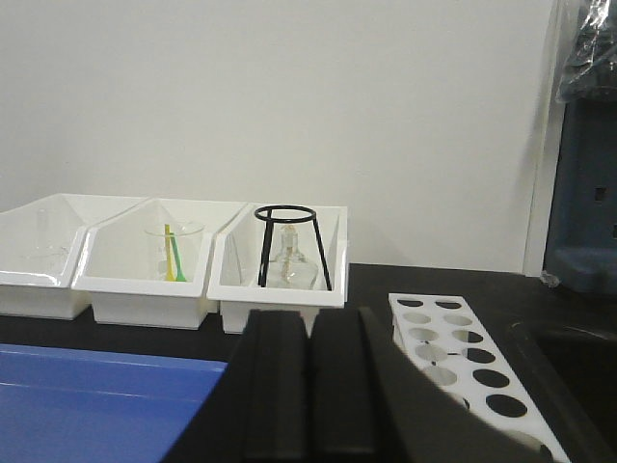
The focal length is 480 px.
### Need depth of point (138, 251) from the camera. In m, please. Number only.
0.683

### Need depth of point (466, 361) from the camera. In m, please. Number only.
0.334

### Need depth of point (274, 414) from the camera. In m, please. Number only.
0.075

### Need depth of point (443, 102) from the camera. In m, please. Number only.
0.734

### Need depth of point (221, 252) from the camera. In m, please. Number only.
0.554

### Need depth of point (266, 442) from the camera. In m, please. Number only.
0.069

### What depth does the camera see point (387, 202) at? In m, please. Number only.
0.781

### What is the true 3D distance from point (221, 252) to point (466, 361)? In m, please. Number only.
0.310

